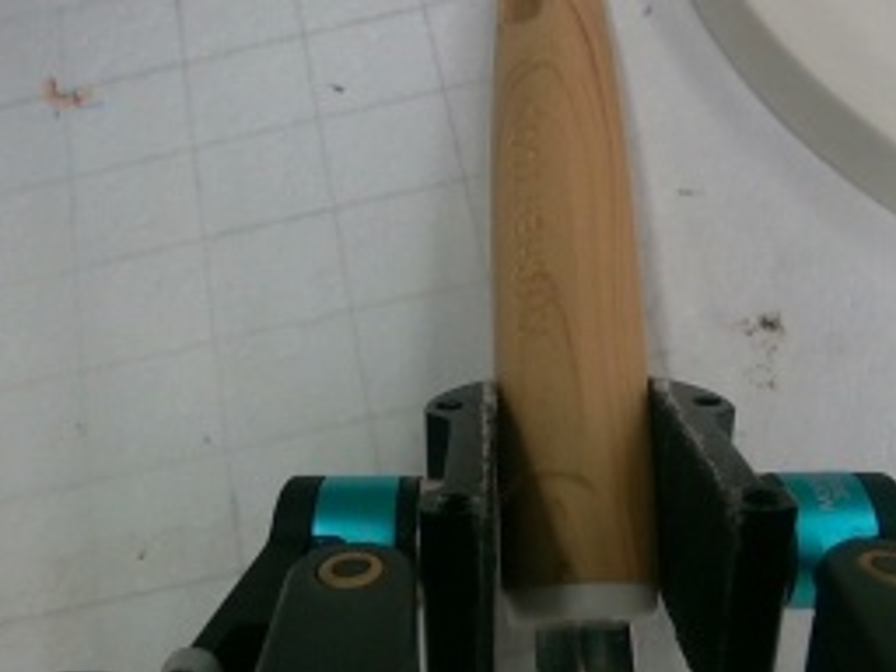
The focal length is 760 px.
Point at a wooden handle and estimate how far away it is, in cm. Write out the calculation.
Pixel: (568, 313)
Endpoints: (499, 311), (639, 306)
Size in pixels = √((639 - 499)² + (311 - 306)²) = 140 px
Actual size ≈ 1.7 cm
Distance from the camera = focal length · actual size / size in pixels = 760 · 1.7 / 140 = 9.2 cm
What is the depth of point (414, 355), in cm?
12.4
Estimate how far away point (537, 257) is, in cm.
9.6
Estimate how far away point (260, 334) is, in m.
0.128
